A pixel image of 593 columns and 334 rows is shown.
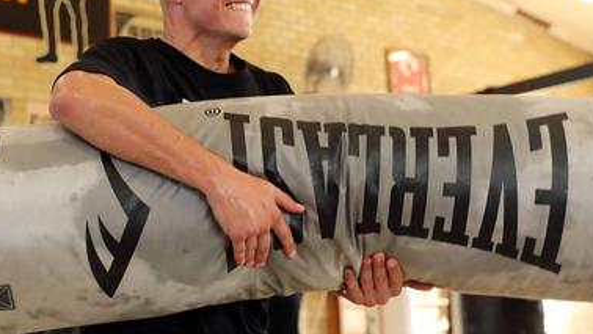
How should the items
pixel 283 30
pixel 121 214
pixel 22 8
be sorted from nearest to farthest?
1. pixel 121 214
2. pixel 22 8
3. pixel 283 30

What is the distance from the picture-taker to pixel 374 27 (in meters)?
10.1

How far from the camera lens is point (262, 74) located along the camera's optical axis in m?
2.27

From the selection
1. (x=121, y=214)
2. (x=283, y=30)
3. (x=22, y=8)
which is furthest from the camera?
(x=283, y=30)

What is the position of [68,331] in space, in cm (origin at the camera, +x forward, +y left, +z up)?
(717, 163, -118)

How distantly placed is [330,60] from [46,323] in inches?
293

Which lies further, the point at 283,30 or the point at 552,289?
the point at 283,30

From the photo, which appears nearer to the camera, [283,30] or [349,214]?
[349,214]

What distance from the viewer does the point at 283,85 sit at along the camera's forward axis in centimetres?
229

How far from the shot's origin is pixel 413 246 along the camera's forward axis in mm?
1833

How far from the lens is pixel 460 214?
1795 millimetres

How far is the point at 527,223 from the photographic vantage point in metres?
1.80

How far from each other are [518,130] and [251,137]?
477 mm

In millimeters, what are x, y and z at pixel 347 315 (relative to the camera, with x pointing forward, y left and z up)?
(8829, -435, -1283)

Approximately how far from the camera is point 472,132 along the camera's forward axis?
5.98ft

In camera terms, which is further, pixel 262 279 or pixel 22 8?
pixel 22 8

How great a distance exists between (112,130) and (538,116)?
2.52ft

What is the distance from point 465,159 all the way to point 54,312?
0.76 metres

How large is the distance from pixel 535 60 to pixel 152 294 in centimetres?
1061

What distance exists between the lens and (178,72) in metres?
2.09

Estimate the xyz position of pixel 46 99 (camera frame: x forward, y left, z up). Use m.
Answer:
(7.45, 1.88, 0.50)

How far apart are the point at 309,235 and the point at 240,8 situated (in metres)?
0.62

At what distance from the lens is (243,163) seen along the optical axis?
175 centimetres
